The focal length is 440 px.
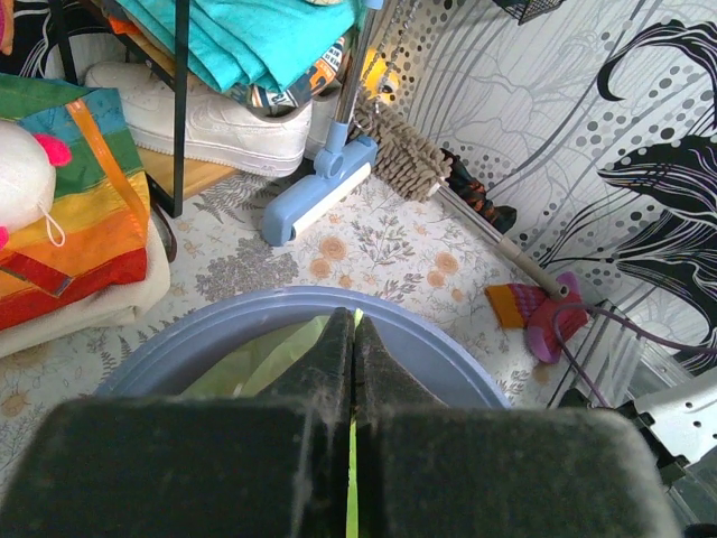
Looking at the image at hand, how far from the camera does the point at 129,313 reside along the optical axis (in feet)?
1.483

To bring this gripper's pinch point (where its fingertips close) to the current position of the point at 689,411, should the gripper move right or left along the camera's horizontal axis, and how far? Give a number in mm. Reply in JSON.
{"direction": "right", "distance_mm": 327}

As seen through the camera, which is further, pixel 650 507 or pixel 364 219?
pixel 364 219

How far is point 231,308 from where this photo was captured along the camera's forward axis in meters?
0.227

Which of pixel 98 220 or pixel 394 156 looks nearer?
pixel 98 220

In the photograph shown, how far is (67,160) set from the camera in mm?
453

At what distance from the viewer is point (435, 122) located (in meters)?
0.816

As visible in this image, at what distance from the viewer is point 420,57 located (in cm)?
76.7

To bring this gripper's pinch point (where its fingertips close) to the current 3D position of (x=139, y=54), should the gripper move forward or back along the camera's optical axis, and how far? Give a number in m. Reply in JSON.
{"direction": "forward", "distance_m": 0.255}

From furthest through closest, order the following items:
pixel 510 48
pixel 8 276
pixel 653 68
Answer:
pixel 510 48 > pixel 653 68 > pixel 8 276

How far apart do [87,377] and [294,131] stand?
1.190 feet

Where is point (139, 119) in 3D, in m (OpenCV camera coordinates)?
(-0.269, -0.192, 0.530)

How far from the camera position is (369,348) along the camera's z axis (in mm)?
108

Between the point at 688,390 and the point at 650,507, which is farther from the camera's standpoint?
the point at 688,390

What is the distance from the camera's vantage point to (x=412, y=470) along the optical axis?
3.1cm

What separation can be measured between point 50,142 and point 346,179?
360mm

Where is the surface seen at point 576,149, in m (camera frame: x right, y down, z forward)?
(0.341, -0.197, 0.675)

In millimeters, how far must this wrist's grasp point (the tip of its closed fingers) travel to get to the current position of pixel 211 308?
104

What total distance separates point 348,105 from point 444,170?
232 millimetres

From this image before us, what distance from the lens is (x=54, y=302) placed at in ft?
1.356

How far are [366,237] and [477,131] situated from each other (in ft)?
0.989

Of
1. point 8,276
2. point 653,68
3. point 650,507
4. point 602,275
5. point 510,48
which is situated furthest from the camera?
point 602,275

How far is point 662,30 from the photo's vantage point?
535 millimetres

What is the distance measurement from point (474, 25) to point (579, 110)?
8.33 inches

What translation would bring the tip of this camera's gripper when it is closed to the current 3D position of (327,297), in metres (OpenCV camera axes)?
(-0.016, -0.003, 0.100)

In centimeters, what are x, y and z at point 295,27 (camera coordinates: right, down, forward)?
(-6.0, -23.4, 40.8)

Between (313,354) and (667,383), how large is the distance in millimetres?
814
